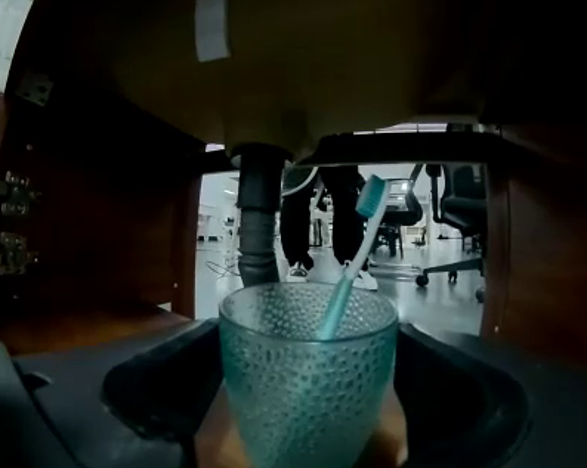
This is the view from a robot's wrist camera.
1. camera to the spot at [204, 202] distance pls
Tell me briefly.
The camera is 439.5 centimeters from the spot at [204, 202].
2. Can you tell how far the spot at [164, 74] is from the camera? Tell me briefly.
Roughly 14.8 centimeters from the viewpoint.
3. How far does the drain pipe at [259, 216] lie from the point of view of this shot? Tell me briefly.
Around 18.0 centimeters.
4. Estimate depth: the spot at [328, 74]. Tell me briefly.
Approximately 13.3 centimeters.
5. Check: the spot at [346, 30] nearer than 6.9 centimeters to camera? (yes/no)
no
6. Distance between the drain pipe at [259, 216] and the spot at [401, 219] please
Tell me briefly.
Looks like 135.5 centimeters.
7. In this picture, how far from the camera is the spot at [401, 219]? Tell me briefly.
The spot at [401, 219] sits about 132.8 centimeters away.
